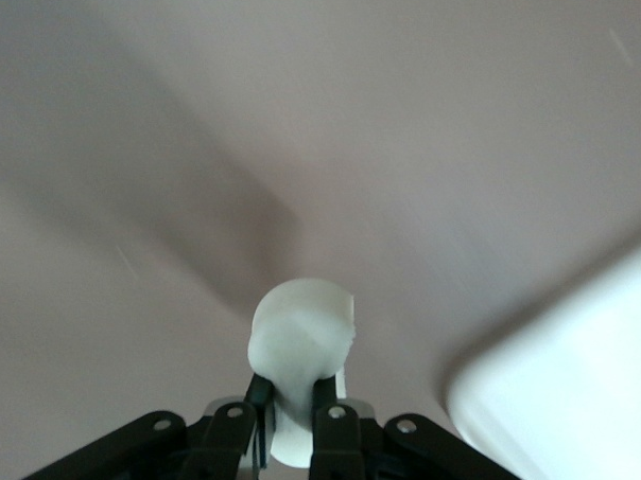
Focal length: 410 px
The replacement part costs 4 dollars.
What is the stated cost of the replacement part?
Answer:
4 dollars
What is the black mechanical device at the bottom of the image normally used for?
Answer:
Gripping and holding objects
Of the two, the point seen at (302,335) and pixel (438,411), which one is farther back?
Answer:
pixel (438,411)
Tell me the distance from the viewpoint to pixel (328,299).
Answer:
~0.141 m
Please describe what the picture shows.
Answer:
The picture shows a black two-fingered gripper holding a white object with a rounded top, against a plain greyish surface with soft shadows and a bright white shape with a rounded corner at the right.
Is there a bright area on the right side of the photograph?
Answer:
Yes, there is a bright area on the right side.
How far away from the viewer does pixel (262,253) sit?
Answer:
~0.205 m
